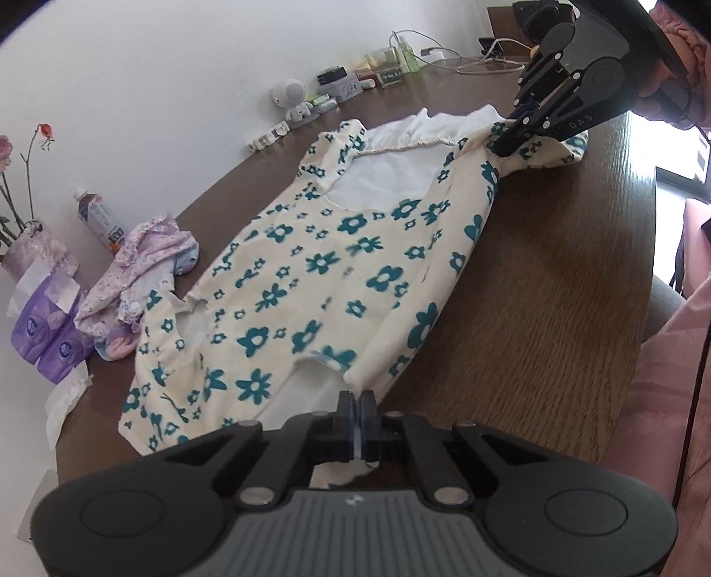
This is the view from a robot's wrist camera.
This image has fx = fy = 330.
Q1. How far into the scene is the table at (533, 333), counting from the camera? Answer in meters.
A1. 0.180 m

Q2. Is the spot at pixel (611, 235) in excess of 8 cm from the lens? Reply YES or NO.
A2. YES

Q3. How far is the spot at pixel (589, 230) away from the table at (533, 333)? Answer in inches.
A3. 4.5 in

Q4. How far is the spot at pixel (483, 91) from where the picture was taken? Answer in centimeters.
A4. 48.1 cm

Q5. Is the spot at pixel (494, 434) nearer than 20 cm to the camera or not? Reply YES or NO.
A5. YES

